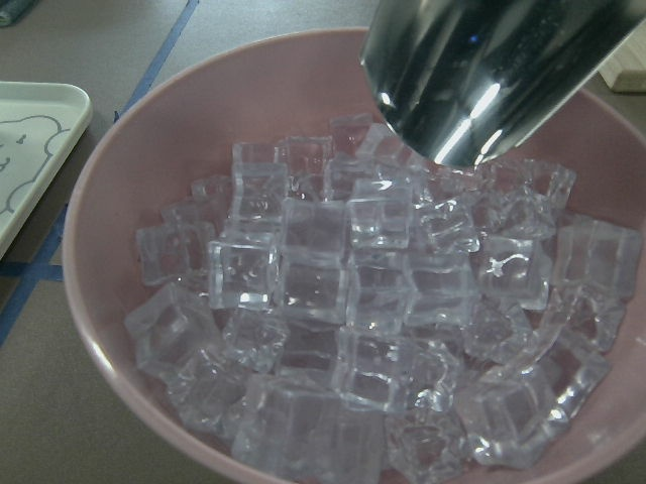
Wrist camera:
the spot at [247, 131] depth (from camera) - 229 mm
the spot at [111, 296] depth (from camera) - 153 mm
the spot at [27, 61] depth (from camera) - 384 mm
